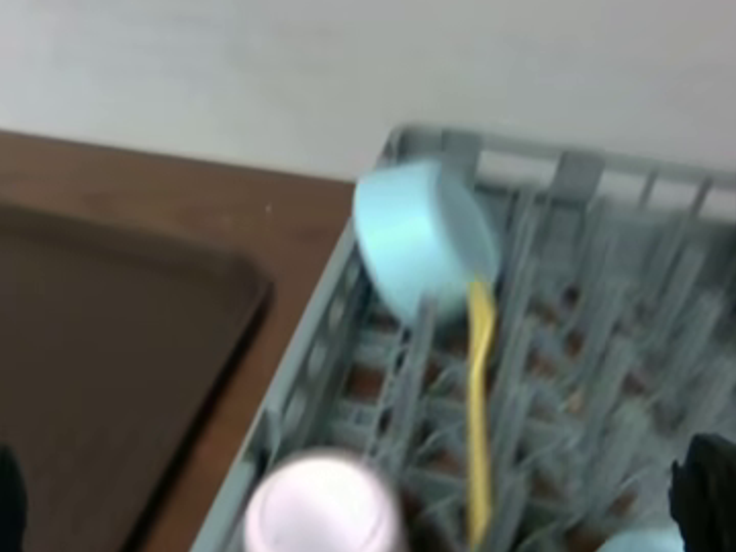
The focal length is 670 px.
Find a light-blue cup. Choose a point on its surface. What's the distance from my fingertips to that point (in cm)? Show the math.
Where the fingertips would meet: at (335, 498), depth ~ 9.5 cm
Light-blue cup: at (428, 236), depth ~ 39.1 cm
Forward = object depth - fingertip depth = 39.1 - 9.5 = 29.6 cm
Right of the fingertips ~ 5.4 cm
Down from the fingertips ~ -4.6 cm
Distance = sqrt(forward**2 + right**2 + down**2) = sqrt(29.6**2 + 5.4**2 + (-4.6)**2) = 30.4 cm
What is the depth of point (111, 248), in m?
0.541
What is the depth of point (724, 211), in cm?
51.3
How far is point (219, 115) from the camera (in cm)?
64.9
